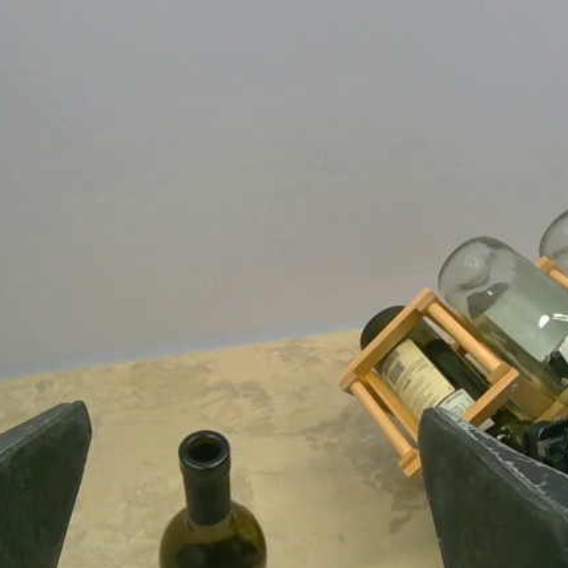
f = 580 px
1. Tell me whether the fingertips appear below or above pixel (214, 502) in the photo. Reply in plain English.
The fingertips appear above pixel (214, 502) in the photo.
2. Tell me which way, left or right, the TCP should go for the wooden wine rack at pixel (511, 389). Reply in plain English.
Right, as far as I can tell.
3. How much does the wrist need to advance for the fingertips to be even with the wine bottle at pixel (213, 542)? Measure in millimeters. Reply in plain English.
59 mm or so.
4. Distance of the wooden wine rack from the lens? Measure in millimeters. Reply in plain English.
I'd estimate 460 mm.
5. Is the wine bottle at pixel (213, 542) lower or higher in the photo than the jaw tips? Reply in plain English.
The wine bottle at pixel (213, 542) is lower in the photo.
